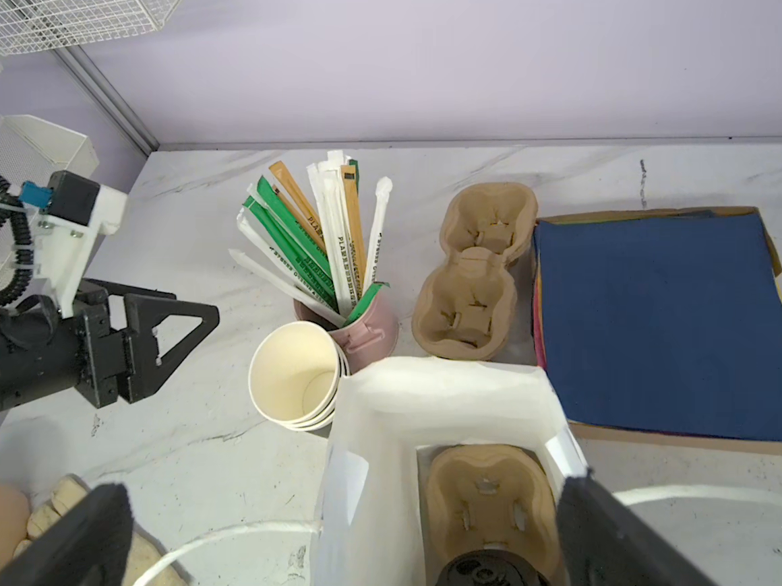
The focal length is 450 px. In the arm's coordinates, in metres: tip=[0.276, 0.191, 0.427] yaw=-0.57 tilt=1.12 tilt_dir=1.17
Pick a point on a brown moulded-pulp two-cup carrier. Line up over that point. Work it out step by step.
Brown moulded-pulp two-cup carrier: at (483, 503)
Where the gripper would land: (474, 572)
Error right in the image ≈ 0.008 m
Error up in the image ≈ 0.055 m
Image right, in the arm's axes = (cos(yaw), sin(yaw)) = (cos(-0.57), sin(-0.57)) = (0.842, -0.540)
Image up, in the arm's axes = (-sin(yaw), cos(yaw)) = (0.540, 0.842)
Move = error right × image right + error up × image up = 0.008 × (0.842, -0.540) + 0.055 × (0.540, 0.842) = (0.036, 0.042) m
Goal = tip + move = (0.276, 0.191) + (0.036, 0.042) = (0.312, 0.233) m
Distance to move = √(0.036² + 0.042²) = 0.055 m
Lined up to begin with (within 0.02 m)? 0.055 ≥ 0.02, so no
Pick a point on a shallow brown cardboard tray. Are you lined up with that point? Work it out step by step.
Shallow brown cardboard tray: at (694, 442)
Where the gripper would land: (474, 572)
Error right in the image ≈ 0.190 m
Error up in the image ≈ 0.089 m
Image right, in the arm's axes = (cos(yaw), sin(yaw)) = (cos(-0.57), sin(-0.57)) = (0.842, -0.540)
Image up, in the arm's axes = (-sin(yaw), cos(yaw)) = (0.540, 0.842)
Move = error right × image right + error up × image up = 0.190 × (0.842, -0.540) + 0.089 × (0.540, 0.842) = (0.208, -0.028) m
Goal = tip + move = (0.276, 0.191) + (0.208, -0.028) = (0.484, 0.163) m
Distance to move = √(0.208² + (-0.028)²) = 0.210 m
Lined up (within 0.02 m)? 0.210 ≥ 0.02, so no
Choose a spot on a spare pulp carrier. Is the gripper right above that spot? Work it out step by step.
Spare pulp carrier: at (470, 272)
Where the gripper would land: (474, 572)
Error right in the image ≈ 0.034 m
Error up in the image ≈ 0.259 m
Image right, in the arm's axes = (cos(yaw), sin(yaw)) = (cos(-0.57), sin(-0.57)) = (0.842, -0.540)
Image up, in the arm's axes = (-sin(yaw), cos(yaw)) = (0.540, 0.842)
Move = error right × image right + error up × image up = 0.034 × (0.842, -0.540) + 0.259 × (0.540, 0.842) = (0.168, 0.200) m
Goal = tip + move = (0.276, 0.191) + (0.168, 0.200) = (0.444, 0.391) m
Distance to move = √(0.168² + 0.200²) = 0.261 m
Lined up (within 0.02 m)? 0.261 ≥ 0.02, so no
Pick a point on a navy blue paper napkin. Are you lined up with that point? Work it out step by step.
Navy blue paper napkin: at (665, 314)
Where the gripper would land: (474, 572)
Error right in the image ≈ 0.200 m
Error up in the image ≈ 0.189 m
Image right, in the arm's axes = (cos(yaw), sin(yaw)) = (cos(-0.57), sin(-0.57)) = (0.842, -0.540)
Image up, in the arm's axes = (-sin(yaw), cos(yaw)) = (0.540, 0.842)
Move = error right × image right + error up × image up = 0.200 × (0.842, -0.540) + 0.189 × (0.540, 0.842) = (0.270, 0.051) m
Goal = tip + move = (0.276, 0.191) + (0.270, 0.051) = (0.546, 0.242) m
Distance to move = √(0.270² + 0.051²) = 0.275 m
Lined up (within 0.02 m)? 0.275 ≥ 0.02, so no
